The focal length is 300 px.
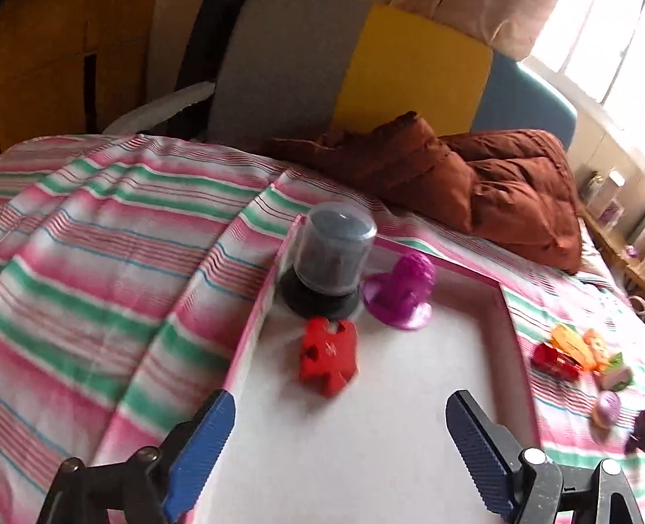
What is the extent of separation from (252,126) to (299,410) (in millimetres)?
870

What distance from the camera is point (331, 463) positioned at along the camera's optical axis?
0.131 m

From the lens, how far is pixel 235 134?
85.1 cm

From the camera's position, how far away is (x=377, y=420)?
0.509 feet

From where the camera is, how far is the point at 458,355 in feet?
0.667

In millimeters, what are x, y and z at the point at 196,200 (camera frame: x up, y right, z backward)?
(65, -126, -280)

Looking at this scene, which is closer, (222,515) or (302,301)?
(222,515)

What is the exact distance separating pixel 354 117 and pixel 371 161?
0.561m

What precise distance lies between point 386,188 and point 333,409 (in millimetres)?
255

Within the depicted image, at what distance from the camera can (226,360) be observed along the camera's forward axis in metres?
0.167

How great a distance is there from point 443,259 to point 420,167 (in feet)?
0.407

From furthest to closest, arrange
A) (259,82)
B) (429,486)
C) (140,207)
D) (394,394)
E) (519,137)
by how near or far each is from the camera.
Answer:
(259,82) → (519,137) → (140,207) → (394,394) → (429,486)

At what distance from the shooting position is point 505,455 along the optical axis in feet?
0.194

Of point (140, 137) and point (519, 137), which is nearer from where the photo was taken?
point (140, 137)

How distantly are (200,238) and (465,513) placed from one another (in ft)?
0.915

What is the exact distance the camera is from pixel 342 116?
31.21 inches

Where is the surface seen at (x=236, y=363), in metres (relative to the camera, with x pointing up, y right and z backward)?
(-0.049, -0.043, -0.139)

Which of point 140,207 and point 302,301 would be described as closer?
point 302,301

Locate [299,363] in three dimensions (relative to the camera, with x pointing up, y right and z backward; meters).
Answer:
(-0.061, -0.014, -0.173)

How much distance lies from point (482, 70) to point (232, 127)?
765 millimetres

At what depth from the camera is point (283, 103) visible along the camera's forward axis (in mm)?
792

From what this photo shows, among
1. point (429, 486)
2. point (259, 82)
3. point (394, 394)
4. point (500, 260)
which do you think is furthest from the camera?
point (259, 82)

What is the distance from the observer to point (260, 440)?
0.439 ft
